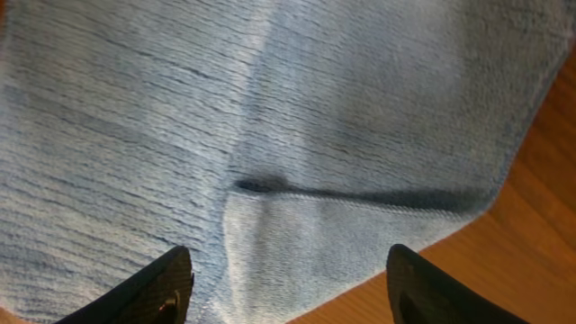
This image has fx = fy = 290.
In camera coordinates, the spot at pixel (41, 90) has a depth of 17.0cm.
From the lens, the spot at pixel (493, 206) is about 17.6cm away.
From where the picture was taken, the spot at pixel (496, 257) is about 18.2cm away.
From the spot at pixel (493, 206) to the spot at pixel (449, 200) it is 2.8cm.
